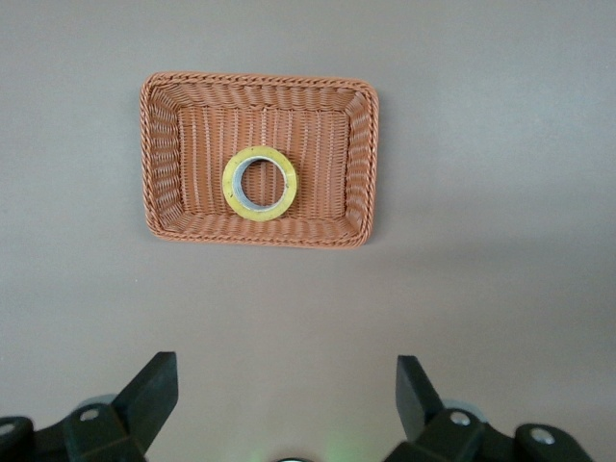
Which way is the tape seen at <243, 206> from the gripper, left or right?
left
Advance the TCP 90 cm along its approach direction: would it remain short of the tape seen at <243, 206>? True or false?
false
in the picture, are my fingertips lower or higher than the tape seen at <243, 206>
lower
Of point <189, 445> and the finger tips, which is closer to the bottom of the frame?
point <189, 445>
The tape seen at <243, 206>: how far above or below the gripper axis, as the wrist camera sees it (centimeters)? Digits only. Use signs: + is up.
7.0
